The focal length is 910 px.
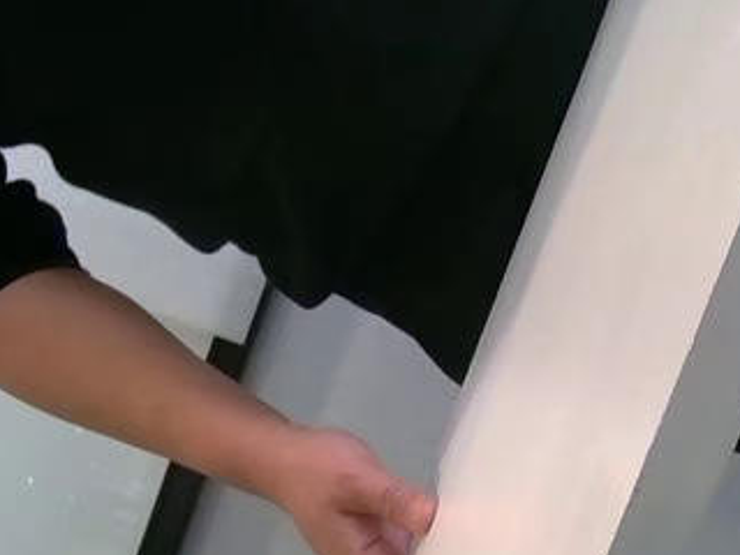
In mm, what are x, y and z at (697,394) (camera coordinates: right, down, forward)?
(67, 24, 178)

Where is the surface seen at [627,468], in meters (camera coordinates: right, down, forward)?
(0.056, 0.041, 0.188)

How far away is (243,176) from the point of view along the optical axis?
0.570m

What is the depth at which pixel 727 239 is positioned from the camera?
0.178 metres

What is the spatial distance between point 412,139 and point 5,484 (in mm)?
1005

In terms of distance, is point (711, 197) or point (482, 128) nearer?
point (711, 197)

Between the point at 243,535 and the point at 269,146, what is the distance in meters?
0.897

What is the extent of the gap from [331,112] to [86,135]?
5.72 inches

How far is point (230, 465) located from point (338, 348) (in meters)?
0.781

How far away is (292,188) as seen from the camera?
563 mm

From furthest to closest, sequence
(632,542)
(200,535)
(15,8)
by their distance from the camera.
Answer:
(200,535) > (15,8) > (632,542)

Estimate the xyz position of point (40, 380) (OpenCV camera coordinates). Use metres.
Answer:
(-0.191, 0.062, 0.561)

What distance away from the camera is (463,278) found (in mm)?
587

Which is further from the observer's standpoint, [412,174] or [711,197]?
[412,174]

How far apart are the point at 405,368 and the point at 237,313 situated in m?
0.246

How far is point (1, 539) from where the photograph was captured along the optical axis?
4.336 feet

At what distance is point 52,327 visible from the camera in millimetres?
561

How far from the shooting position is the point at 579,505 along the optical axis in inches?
8.41

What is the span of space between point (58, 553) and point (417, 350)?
583 mm

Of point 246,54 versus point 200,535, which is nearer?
point 246,54

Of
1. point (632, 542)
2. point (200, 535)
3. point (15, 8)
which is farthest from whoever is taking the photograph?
point (200, 535)

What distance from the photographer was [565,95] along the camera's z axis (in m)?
0.541

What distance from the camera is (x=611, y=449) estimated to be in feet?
0.671
